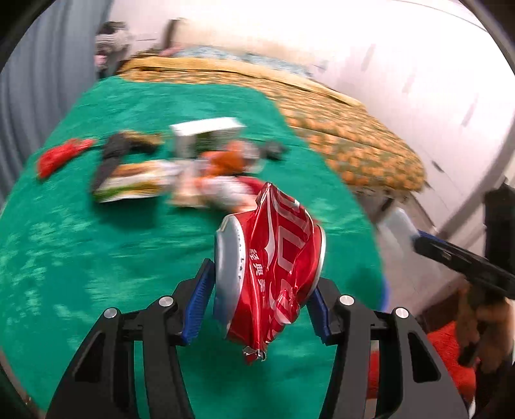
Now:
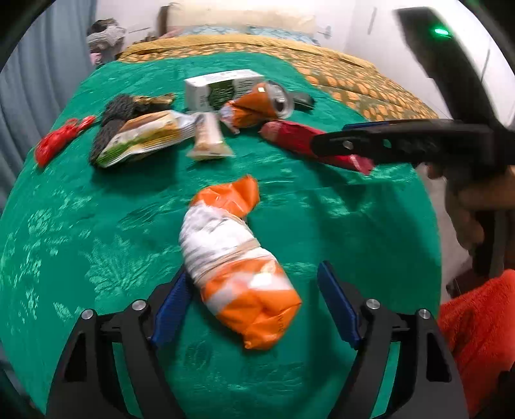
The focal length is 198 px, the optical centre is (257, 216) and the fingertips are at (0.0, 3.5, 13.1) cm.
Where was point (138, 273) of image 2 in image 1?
[129, 290]
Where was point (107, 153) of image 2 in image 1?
[103, 193]
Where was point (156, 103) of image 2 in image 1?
[148, 143]
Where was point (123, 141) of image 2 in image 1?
[116, 185]
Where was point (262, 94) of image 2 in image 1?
[237, 154]
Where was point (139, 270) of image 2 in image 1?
[129, 289]
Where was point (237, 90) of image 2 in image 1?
[218, 139]
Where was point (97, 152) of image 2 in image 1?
[96, 187]
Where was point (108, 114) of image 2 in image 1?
[107, 151]
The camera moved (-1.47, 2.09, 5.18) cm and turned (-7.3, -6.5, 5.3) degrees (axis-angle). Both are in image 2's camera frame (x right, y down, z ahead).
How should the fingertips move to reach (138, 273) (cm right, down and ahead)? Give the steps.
Match in image 1: (129, 290)
Lens distortion: too large to triangulate
Depth ~ 11.3 cm
Right of the camera ~ -8.1 cm
Down from the camera ~ 3.9 cm
From the fingertips = (right, down, depth) - fingertips = (-8.1, 3.9, 11.3) - (0.0, 3.5, 13.1) = (-8.1, 0.4, -1.8) cm
Would closing now pinch that exact spot? no
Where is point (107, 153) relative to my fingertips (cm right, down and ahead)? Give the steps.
Match in image 1: (103, 193)
Lens distortion: too large to triangulate
Depth ~ 12.7 cm
Right of the camera ~ -12.8 cm
Down from the camera ~ -5.3 cm
From the fingertips = (right, down, depth) - fingertips = (-12.8, -5.3, 12.7) - (0.0, 3.5, 13.1) = (-12.8, -8.8, -0.4) cm
Would closing now pinch that exact spot? no
